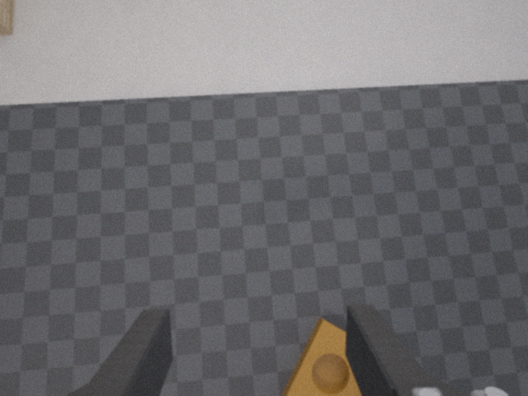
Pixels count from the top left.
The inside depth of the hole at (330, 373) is 0.9cm.
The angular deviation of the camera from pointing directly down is 11°.
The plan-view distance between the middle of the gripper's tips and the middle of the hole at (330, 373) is 7.1cm.
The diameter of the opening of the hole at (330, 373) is 2.6cm.
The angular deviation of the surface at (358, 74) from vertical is 90°.
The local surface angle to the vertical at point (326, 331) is 90°.
